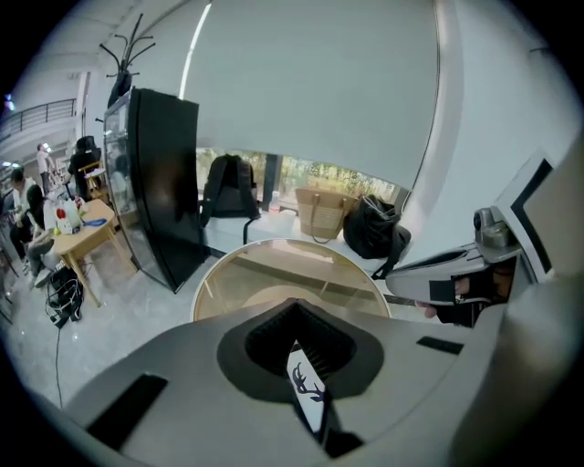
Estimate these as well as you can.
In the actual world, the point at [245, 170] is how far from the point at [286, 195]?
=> 45.4 cm
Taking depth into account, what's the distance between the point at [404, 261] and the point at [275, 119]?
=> 110.9 cm
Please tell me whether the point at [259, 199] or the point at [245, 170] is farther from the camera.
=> the point at [259, 199]
